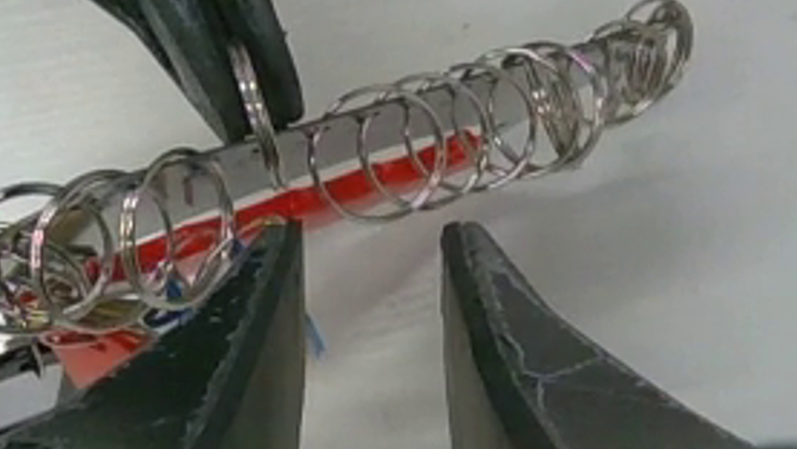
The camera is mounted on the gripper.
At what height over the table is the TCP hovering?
12.9 centimetres
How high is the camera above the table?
27.3 centimetres
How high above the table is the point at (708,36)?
0.0 centimetres
